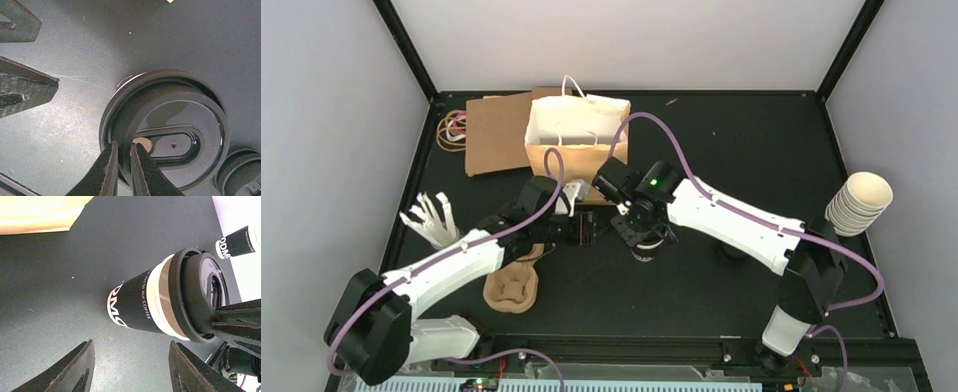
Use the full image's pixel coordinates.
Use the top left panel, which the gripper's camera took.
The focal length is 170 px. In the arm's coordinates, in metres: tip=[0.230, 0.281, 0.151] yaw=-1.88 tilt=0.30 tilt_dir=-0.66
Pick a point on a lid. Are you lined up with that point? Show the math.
Lid: at (169, 118)
Spot straight below the gripper: (124, 151)
Offset right in the picture ≈ 0.026 m
Offset up in the picture ≈ 0.018 m
Picture right, in the arm's axes = (cos(yaw), sin(yaw)) = (cos(-1.88), sin(-1.88)) = (-0.304, -0.953)
Picture up, in the arm's axes = (-sin(yaw), cos(yaw)) = (0.953, -0.304)
Move = offset right · picture right + offset up · picture up = 0.026 · (-0.304, -0.953) + 0.018 · (0.953, -0.304) = (0.009, -0.030) m
New position = tip + move = (0.230, 0.281) + (0.009, -0.030) = (0.239, 0.251) m
Length of the move = √(0.009² + (-0.030)²) = 0.031 m
Lined up (within 0.02 m)? 0.031 ≥ 0.02, so no
